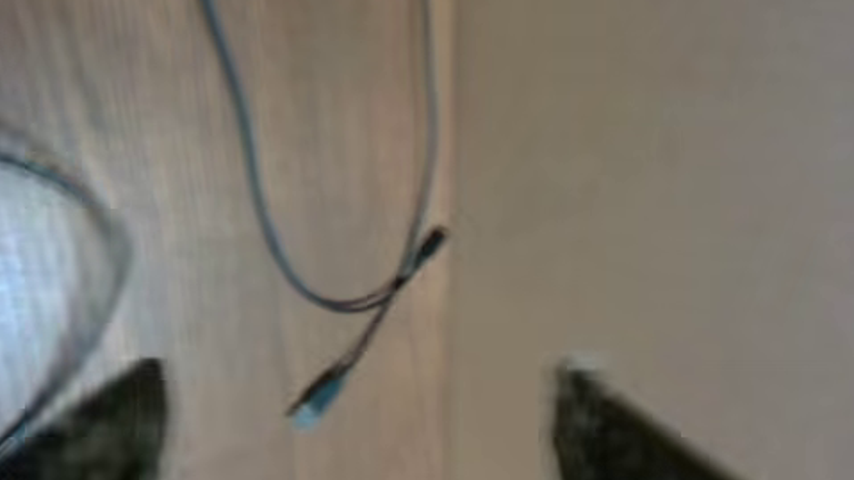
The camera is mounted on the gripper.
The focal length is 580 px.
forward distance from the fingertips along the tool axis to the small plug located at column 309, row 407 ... 20 centimetres
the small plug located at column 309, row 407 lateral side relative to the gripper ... left
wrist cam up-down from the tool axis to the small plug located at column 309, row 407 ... down: 22 centimetres
